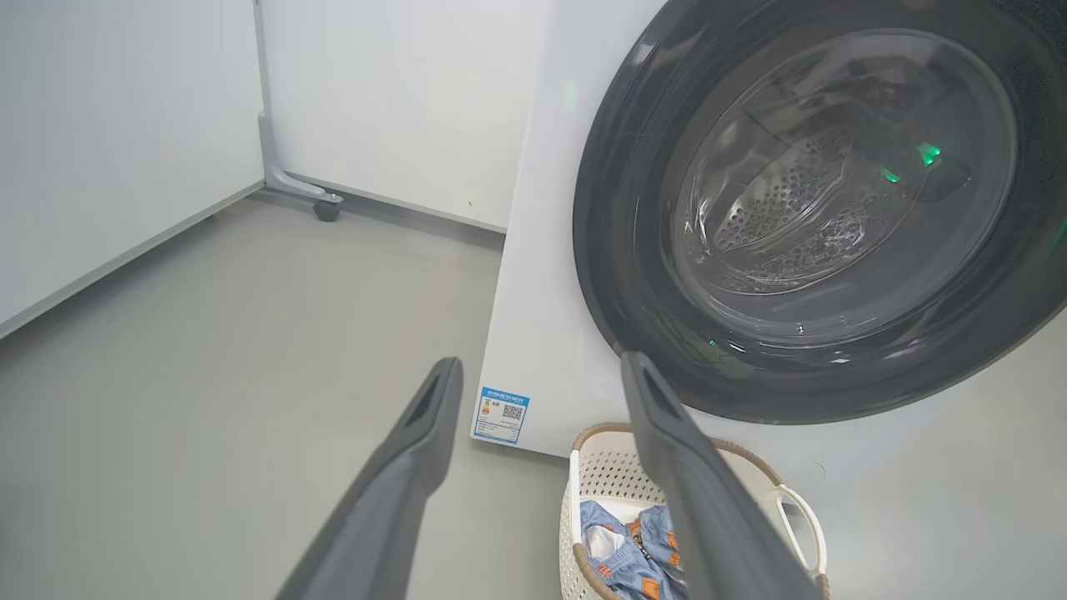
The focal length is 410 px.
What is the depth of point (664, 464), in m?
0.082
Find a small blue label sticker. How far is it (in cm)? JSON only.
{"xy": [502, 407], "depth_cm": 54.9}
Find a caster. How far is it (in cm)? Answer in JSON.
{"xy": [328, 209], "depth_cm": 101.4}
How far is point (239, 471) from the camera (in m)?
0.506
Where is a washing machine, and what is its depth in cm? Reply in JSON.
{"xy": [787, 227], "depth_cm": 43.2}
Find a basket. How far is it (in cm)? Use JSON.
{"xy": [609, 480], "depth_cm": 56.3}
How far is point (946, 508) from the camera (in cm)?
70.3
